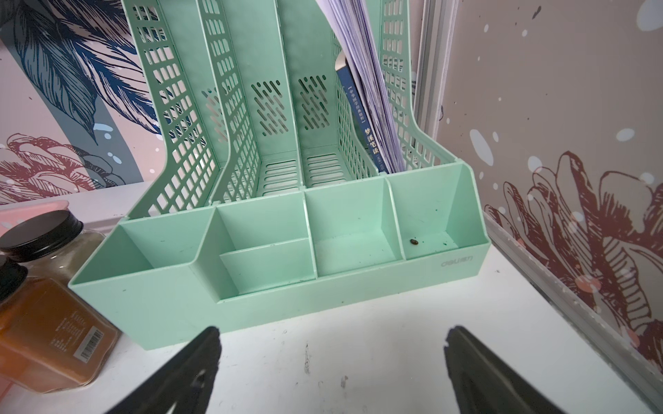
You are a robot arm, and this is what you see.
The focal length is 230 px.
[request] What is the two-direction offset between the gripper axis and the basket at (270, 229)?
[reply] left by 0.064 m, down by 0.039 m
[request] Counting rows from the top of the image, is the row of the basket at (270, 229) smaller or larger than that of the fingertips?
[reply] smaller
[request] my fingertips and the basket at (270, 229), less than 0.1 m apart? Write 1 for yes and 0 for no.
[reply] 0
